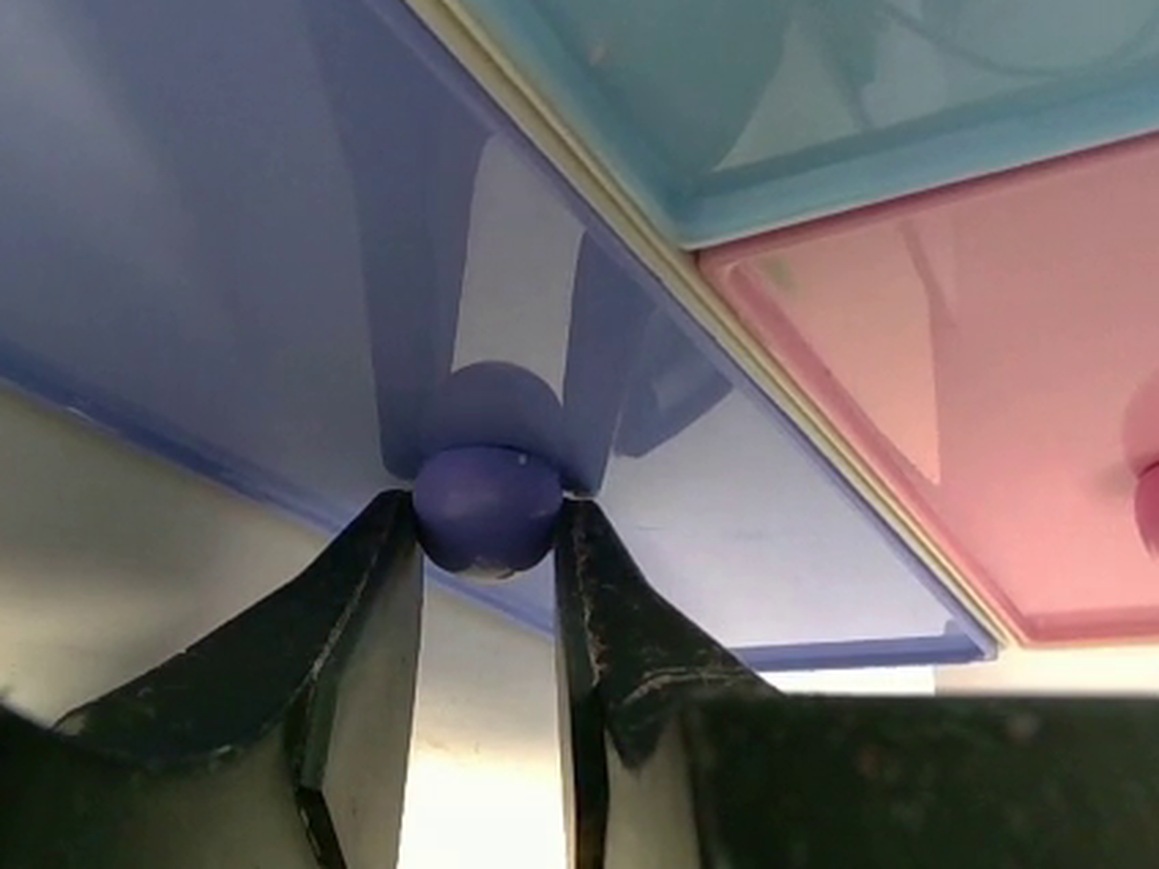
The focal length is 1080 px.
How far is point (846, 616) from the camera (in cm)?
18.8
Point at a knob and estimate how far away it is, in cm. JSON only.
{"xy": [490, 504], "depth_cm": 13.1}
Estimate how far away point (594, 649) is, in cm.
9.1
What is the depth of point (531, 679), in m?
0.207
